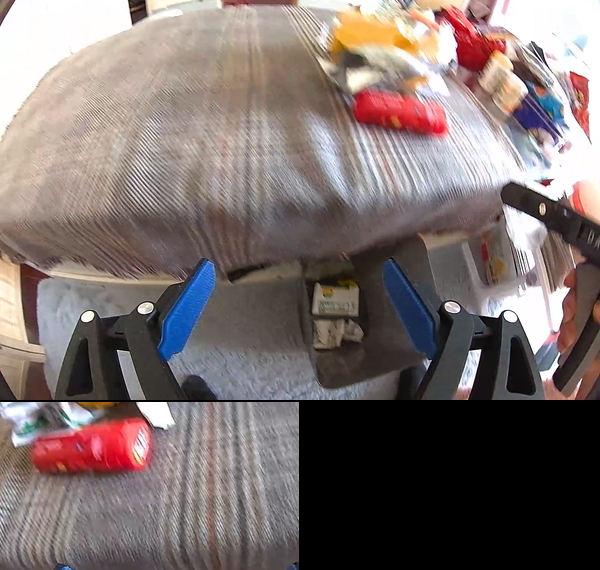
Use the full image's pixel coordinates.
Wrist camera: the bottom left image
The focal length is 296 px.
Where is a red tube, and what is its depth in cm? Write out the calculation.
Location: (92, 446)
Edge pixels: (89, 426), (94, 472)
Size in pixels = √((94 - 89)² + (472 - 426)²) = 46 px
Actual size ≈ 3.1 cm
Distance from the camera = focal length × actual size / size in pixels = 296 × 3.1 / 46 = 19.9 cm
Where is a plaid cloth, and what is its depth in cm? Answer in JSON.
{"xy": [226, 472], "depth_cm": 17.5}
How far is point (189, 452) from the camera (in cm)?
19.3
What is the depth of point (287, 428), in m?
0.181
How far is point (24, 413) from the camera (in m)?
0.170
